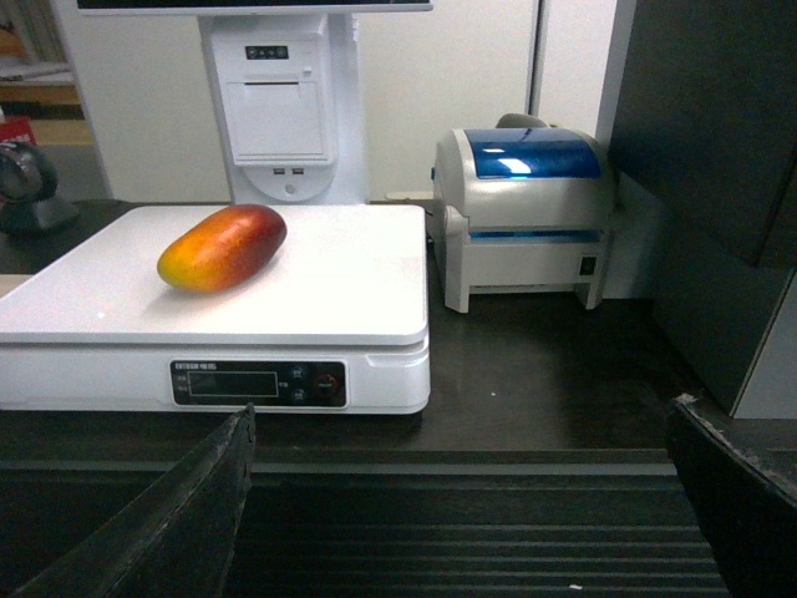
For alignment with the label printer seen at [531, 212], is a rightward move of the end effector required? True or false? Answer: true
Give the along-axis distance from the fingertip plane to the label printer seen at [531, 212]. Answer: 0.406 metres more.
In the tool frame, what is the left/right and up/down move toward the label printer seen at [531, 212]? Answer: It's 0.105 metres right and 0.097 metres down.
